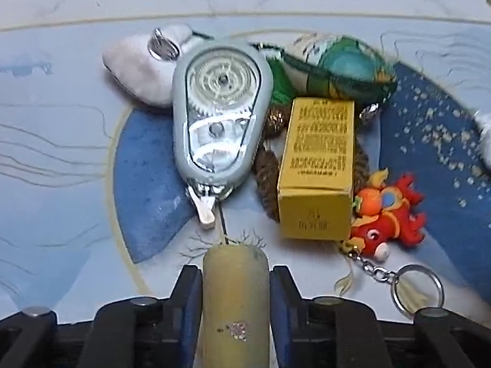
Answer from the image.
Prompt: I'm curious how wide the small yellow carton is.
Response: 0.031 m

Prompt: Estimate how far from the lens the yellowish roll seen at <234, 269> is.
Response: 0.152 m

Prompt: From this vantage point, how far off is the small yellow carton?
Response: 0.223 m

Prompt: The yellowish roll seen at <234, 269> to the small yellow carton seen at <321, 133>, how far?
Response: 0.094 m

